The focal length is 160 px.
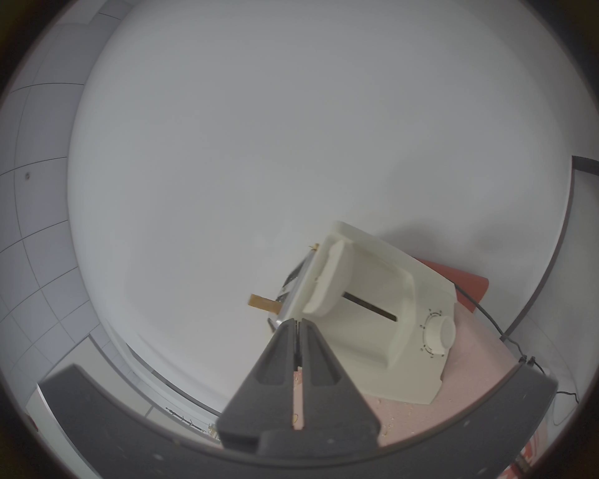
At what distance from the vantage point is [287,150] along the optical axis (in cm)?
24.8

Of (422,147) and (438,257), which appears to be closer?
(422,147)

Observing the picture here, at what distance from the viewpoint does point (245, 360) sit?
18.98 inches

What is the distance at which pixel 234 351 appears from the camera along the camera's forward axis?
0.472 m

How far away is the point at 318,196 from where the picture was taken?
0.870 feet

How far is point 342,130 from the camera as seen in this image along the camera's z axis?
0.223 meters

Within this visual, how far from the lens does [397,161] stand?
0.732 ft

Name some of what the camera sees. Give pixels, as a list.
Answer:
- round dial (440, 334)
- lever (330, 278)

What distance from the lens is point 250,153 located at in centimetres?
25.9

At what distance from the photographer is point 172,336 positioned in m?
0.554

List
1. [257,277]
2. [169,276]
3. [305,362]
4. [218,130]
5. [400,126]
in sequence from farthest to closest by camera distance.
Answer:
1. [169,276]
2. [257,277]
3. [218,130]
4. [400,126]
5. [305,362]

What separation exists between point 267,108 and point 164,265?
1.615 ft

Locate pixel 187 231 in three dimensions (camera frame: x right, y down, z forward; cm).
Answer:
(-26.6, -1.9, 33.9)

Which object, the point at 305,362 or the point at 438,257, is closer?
the point at 305,362

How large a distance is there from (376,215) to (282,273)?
21.1 centimetres

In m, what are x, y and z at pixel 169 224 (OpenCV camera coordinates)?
(-0.328, -0.040, 0.343)

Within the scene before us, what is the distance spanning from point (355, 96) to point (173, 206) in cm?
43.5

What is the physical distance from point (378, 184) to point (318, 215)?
112 mm
